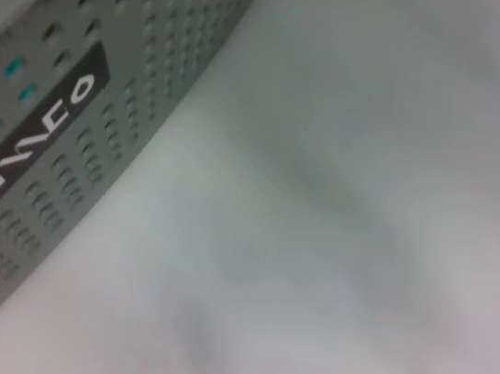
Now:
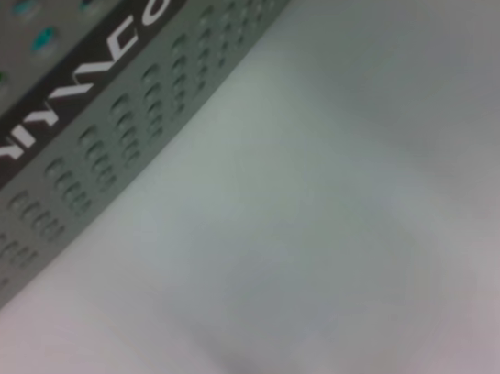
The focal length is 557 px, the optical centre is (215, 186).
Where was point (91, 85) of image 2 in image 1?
[31, 152]
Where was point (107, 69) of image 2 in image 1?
[44, 139]
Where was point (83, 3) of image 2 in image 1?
[20, 98]
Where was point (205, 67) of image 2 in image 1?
[136, 122]
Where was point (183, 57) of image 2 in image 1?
[114, 119]
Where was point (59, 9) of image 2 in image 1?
[0, 106]
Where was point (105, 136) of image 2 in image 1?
[49, 188]
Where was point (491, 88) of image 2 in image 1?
[390, 125]
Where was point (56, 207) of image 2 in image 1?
[9, 249]
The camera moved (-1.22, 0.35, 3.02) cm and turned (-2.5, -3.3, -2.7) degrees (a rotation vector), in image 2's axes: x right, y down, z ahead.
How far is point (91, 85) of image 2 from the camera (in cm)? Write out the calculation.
Match in image 1: (31, 152)
Lens distortion: small
With the camera's turn undone = (31, 152) rotated by (2.5, 3.3, 2.7) degrees = (68, 121)
Disparity in y = 121 − 85 = 36 px
Pixels from centre = 121 − 186 = -65 px
Depth = (focal length × move down − pixels from centre × move ahead) / disparity = (557 × 0.35 − (-65) × 3.02) / 36 = (194.95 − (-196.3)) / 36 = 391.25 / 36 = 10.9 cm
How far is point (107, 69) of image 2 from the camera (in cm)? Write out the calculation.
Match in image 1: (44, 139)
Lens distortion: small
With the camera's turn undone = (44, 139) rotated by (2.5, 3.3, 2.7) degrees = (81, 108)
Disparity in y = 108 − 69 = 39 px
Pixels from centre = 108 − 186 = -78 px
Depth = (focal length × move down − pixels from centre × move ahead) / disparity = (557 × 0.35 − (-78) × 3.02) / 39 = (194.95 − (-235.56)) / 39 = 430.51 / 39 = 11.0 cm
